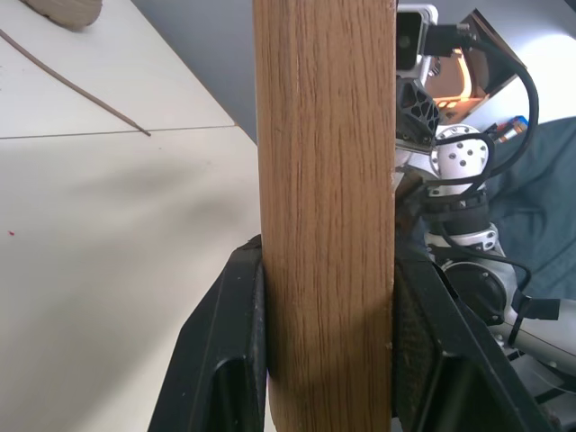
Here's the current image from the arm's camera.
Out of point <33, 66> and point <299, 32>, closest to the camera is point <299, 32>.
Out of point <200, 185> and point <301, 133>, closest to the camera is point <301, 133>.
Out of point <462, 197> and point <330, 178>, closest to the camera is point <330, 178>.
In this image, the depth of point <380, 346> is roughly 7.3 cm.
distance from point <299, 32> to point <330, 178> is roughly 3.0 cm
